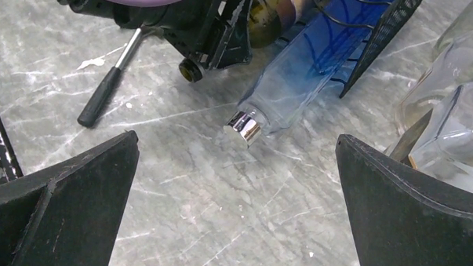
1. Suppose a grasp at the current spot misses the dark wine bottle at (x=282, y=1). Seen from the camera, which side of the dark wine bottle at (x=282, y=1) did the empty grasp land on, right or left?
Left.
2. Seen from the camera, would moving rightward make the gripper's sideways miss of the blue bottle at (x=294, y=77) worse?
No.
